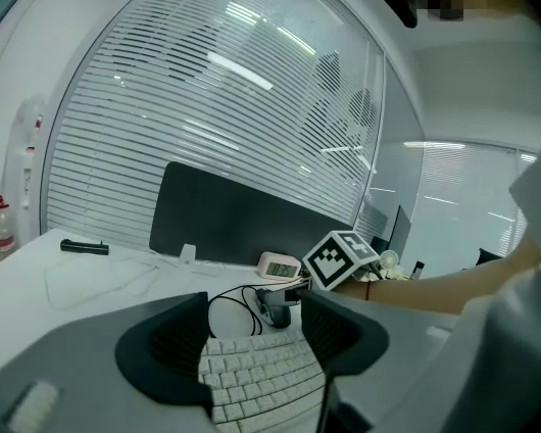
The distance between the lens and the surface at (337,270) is 0.19 meters.
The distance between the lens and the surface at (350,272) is 0.18 meters.
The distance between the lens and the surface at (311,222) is 0.57 meters.
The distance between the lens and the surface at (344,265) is 0.19 meters.
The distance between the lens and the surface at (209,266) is 0.41 meters.
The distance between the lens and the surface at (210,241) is 0.40 meters.
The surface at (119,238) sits 0.31 meters from the camera.
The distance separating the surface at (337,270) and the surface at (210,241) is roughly 0.33 meters.
